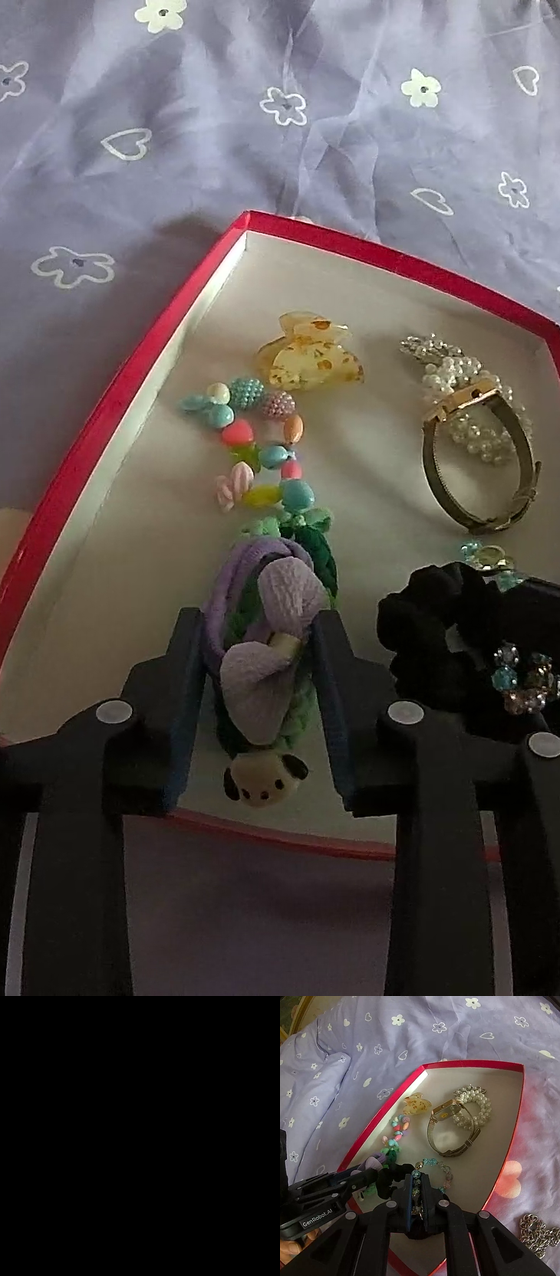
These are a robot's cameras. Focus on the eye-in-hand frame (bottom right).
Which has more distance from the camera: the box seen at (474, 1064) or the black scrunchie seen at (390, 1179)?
box
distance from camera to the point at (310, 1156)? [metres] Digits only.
0.333
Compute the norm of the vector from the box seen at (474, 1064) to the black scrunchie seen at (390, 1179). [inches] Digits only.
8.7
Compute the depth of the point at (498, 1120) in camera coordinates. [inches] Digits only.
5.3
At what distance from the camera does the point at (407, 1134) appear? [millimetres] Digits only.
198
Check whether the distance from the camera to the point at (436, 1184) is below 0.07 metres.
No
